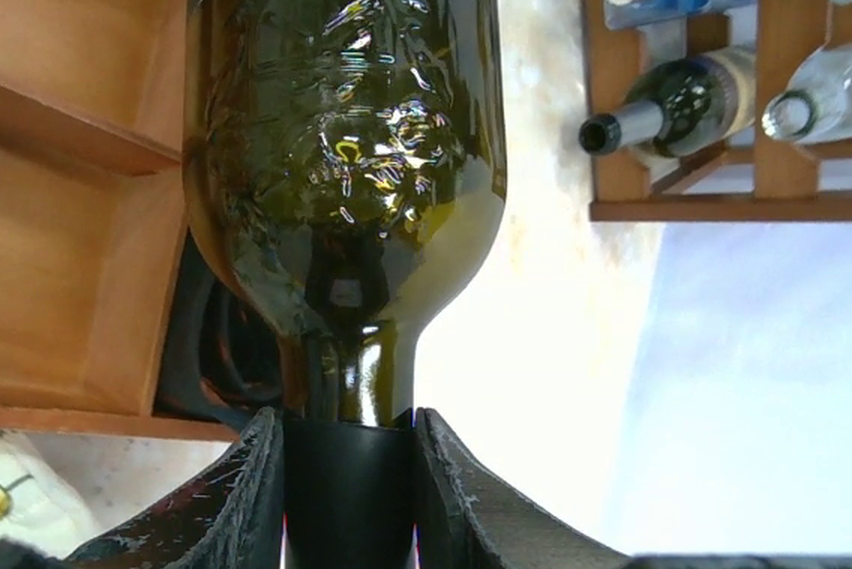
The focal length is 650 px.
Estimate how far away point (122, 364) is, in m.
0.216
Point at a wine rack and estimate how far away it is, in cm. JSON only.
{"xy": [803, 23], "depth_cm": 38.1}
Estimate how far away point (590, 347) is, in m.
0.546
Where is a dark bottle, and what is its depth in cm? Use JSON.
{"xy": [342, 155], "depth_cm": 11.7}
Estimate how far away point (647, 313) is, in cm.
63.0
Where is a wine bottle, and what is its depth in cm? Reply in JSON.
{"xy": [687, 108], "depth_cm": 46.7}
